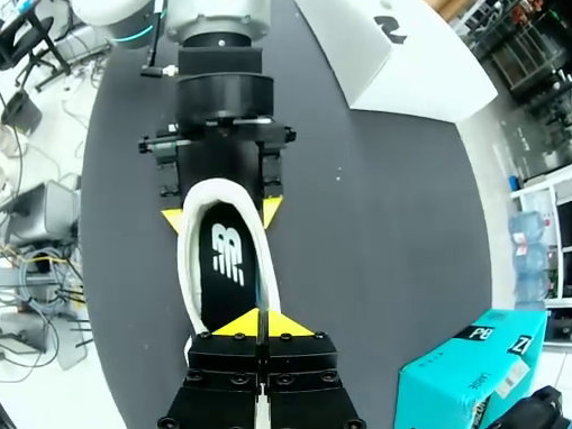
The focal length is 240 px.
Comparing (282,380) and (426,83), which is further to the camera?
(426,83)

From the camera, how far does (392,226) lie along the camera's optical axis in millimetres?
313

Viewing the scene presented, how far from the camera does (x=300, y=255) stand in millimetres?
277

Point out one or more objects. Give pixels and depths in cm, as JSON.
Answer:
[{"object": "dark insole", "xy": [227, 257], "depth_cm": 21.9}]

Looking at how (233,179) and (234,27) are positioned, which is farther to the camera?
(233,179)

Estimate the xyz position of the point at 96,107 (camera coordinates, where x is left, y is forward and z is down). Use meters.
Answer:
(0.292, 0.257, -0.176)

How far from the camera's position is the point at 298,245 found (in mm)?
278

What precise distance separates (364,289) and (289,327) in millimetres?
220

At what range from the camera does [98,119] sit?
25.5cm

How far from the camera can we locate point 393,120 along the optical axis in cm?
35.9

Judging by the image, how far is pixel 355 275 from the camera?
0.29m

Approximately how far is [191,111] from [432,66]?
0.31m

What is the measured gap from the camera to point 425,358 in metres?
0.27

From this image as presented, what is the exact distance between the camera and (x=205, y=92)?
120 mm

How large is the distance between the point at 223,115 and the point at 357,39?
277 mm

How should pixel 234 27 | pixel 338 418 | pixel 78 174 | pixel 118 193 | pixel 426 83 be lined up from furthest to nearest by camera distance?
pixel 78 174, pixel 426 83, pixel 118 193, pixel 234 27, pixel 338 418

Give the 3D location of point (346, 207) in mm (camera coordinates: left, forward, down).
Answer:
(-79, 303, -10)

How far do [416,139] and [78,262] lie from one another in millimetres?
1199
